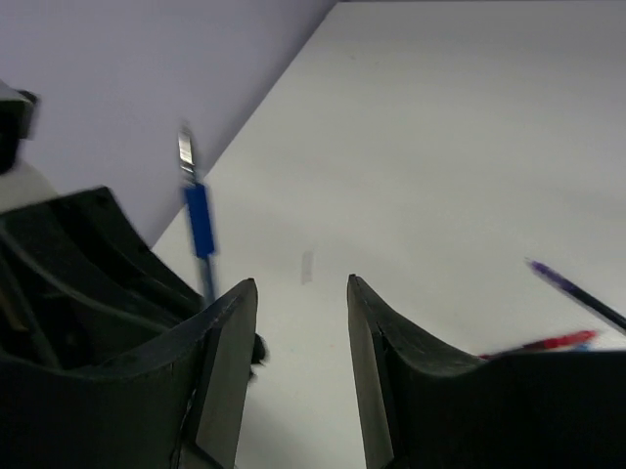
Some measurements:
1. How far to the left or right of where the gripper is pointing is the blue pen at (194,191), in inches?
It's 1.6 inches to the left.
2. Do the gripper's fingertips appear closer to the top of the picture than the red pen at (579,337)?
Yes.
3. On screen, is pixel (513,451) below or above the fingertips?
In the photo, pixel (513,451) is below the fingertips.
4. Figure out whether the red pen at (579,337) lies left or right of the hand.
From what I can see, right.
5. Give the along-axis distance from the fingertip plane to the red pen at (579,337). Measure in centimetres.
5.9 centimetres forward.
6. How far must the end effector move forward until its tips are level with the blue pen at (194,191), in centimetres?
About 2.8 centimetres along the axis.
